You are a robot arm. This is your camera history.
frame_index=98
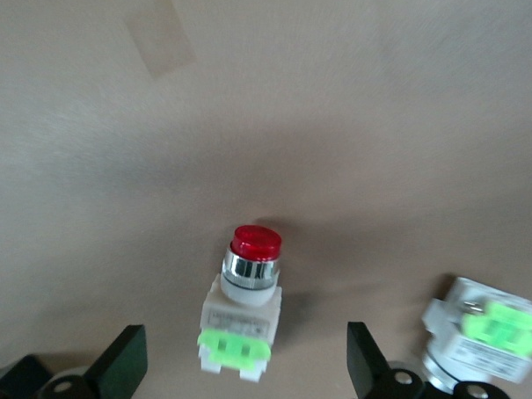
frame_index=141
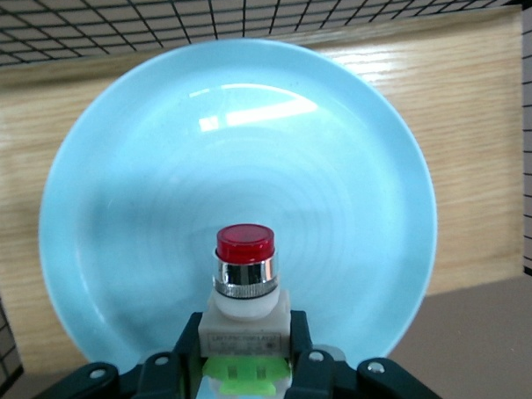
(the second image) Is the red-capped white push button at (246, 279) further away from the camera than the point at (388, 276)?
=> No
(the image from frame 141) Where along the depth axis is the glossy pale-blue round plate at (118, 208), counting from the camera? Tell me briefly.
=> Approximately 16.3 cm.
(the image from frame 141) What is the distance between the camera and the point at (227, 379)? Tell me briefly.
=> The camera is 14.2 cm from the point at (227, 379).
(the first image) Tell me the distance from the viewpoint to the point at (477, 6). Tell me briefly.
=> Around 13.8 cm.
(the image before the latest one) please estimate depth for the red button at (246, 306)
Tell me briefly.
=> Maybe 16.4 cm.
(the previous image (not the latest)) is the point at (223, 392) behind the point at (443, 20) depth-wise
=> Yes
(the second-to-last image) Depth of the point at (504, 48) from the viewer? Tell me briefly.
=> It's 14.1 cm away.
